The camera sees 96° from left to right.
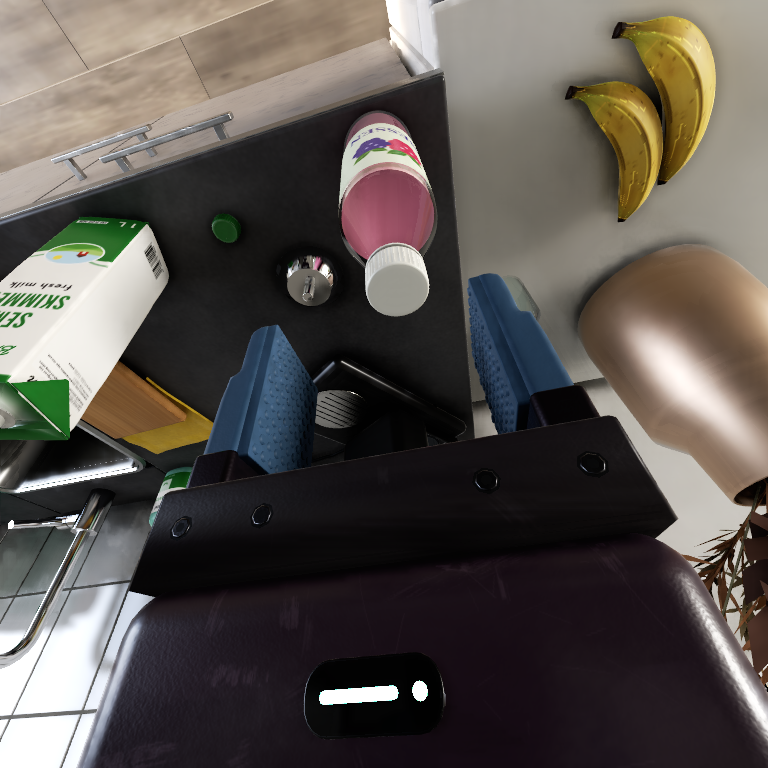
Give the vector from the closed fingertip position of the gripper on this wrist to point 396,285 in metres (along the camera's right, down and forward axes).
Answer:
(0.007, -0.033, 0.040)

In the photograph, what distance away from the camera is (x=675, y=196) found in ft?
1.425

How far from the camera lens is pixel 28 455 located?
81.4 cm

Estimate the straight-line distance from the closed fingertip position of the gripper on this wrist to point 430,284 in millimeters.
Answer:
324

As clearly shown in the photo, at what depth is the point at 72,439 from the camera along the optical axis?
2.724 ft

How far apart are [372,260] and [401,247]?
0.052 feet

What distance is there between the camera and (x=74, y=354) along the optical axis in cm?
26.2

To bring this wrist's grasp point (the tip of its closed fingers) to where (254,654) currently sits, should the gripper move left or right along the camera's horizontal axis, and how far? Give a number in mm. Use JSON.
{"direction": "left", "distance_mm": 19}

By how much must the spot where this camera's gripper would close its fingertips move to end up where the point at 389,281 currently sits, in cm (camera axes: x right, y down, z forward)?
(0.3, -3.4, 3.8)

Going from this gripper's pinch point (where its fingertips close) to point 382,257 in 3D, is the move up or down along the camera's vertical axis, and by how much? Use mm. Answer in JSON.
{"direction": "up", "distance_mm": 45}

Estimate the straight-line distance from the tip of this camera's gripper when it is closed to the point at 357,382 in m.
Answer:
0.388

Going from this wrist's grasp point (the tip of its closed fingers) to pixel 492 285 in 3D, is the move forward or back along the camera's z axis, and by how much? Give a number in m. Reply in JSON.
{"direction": "back", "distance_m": 0.026}

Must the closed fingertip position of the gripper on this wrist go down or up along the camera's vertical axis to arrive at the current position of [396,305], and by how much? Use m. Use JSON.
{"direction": "up", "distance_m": 0.025}

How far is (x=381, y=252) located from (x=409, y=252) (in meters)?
0.014

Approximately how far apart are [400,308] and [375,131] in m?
0.160

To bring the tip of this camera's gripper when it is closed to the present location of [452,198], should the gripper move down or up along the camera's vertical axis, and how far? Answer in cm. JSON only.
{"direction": "up", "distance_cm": 17.5}

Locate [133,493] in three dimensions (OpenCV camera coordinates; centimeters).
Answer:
(-59.3, 25.9, 81.6)

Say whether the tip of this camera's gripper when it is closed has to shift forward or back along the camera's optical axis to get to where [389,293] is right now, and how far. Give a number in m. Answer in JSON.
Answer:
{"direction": "forward", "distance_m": 0.043}

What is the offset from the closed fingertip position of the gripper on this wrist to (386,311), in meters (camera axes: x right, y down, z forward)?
(0.002, -0.022, 0.051)

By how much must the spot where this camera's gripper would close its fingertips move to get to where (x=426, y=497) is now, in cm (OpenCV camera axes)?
(0.8, 3.6, -6.9)
